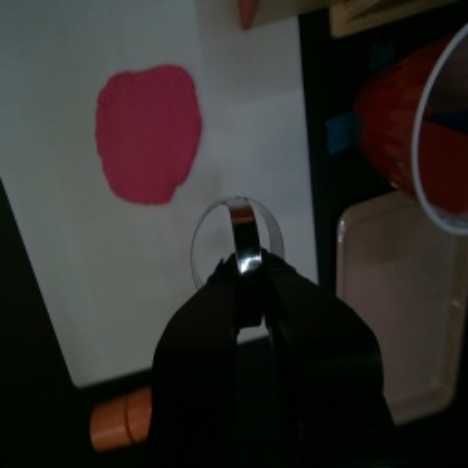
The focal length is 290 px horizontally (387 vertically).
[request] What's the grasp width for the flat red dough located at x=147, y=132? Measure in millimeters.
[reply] approx. 92 millimeters
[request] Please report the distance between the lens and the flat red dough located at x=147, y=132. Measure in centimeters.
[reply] approx. 25.5 centimeters
